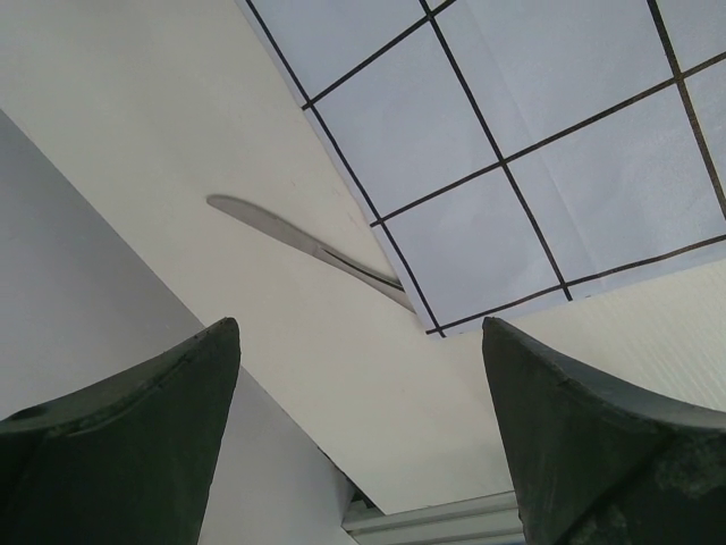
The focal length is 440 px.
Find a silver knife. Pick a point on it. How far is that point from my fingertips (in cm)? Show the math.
Where the fingertips would meet: pixel (359, 328), depth ≈ 14.9 cm
Silver knife: pixel (243, 210), depth ≈ 32.2 cm
Ahead = object depth - fingertip depth = 32.2 - 14.9 = 17.3 cm
Right of the fingertips ≈ -8.8 cm
Down from the fingertips ≈ -6.4 cm
Distance = √(ahead² + right² + down²) = √(17.3² + (-8.8)² + (-6.4)²) = 20.4 cm
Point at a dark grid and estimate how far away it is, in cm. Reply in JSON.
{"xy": [678, 78], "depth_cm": 19.5}
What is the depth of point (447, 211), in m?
0.27
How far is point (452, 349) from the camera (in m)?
0.32
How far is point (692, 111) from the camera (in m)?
0.20
